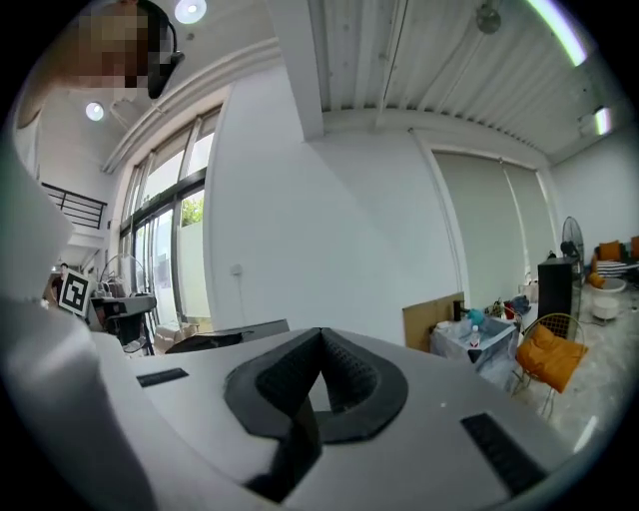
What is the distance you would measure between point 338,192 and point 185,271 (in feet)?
7.505

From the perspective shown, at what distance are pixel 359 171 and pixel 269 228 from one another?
38.44 inches

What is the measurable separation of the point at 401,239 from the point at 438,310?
2.356 feet

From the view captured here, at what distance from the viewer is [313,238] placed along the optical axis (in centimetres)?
123.8

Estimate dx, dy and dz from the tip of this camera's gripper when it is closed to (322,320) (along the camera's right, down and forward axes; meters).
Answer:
(0.012, 0.498, 1.065)

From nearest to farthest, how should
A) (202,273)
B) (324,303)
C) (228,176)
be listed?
1. (324,303)
2. (228,176)
3. (202,273)

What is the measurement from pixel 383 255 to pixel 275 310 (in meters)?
1.028

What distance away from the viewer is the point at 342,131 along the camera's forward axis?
1.316m

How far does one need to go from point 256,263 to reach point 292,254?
34.0 cm

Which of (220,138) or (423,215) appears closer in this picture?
(423,215)

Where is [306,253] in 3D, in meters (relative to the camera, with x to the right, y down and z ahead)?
(-0.134, -0.006, 1.231)

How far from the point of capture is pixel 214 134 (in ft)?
4.818

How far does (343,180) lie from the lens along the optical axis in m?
1.267

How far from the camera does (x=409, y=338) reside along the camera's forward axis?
3.556 feet

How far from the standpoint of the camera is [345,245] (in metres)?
1.215

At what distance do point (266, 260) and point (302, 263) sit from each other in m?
0.320

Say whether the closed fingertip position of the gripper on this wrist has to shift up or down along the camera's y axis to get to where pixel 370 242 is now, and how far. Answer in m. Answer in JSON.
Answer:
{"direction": "up", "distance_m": 0.150}

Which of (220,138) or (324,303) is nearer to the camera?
(324,303)

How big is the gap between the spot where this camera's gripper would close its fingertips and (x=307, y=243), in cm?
114.7

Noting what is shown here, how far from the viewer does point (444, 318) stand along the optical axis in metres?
1.049

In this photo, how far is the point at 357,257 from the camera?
1200 millimetres

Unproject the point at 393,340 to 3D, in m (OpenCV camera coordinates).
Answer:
(0.611, 0.746, 1.112)

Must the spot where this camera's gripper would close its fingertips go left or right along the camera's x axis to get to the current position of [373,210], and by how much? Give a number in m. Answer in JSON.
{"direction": "right", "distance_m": 0.449}

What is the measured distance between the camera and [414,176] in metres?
1.234

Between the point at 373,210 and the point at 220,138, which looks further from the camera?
the point at 220,138

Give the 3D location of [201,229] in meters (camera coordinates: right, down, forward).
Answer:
(-1.660, -0.339, 1.725)

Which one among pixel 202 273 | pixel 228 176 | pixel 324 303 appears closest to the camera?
pixel 324 303
